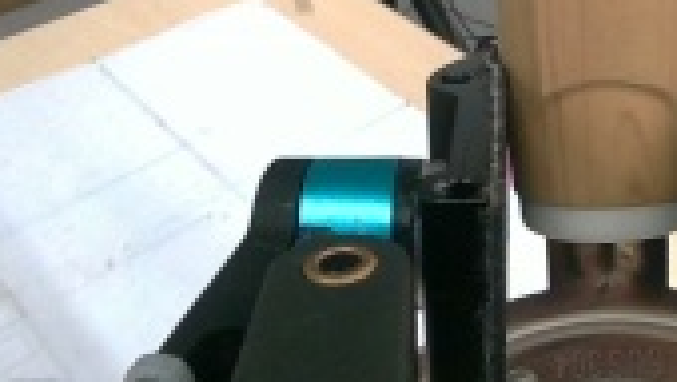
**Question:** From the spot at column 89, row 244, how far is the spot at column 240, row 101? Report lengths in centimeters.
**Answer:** It comes to 14.0 cm.

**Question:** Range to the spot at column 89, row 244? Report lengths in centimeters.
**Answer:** 51.8 cm, roughly.

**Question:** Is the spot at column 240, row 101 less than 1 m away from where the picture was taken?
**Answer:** yes

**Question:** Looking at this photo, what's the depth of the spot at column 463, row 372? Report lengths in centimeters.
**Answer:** I'd estimate 7.4 cm.

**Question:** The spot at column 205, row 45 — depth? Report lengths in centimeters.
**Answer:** It's about 65.5 cm away.

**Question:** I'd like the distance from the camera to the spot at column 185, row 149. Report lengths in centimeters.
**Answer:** Maybe 56.9 cm.

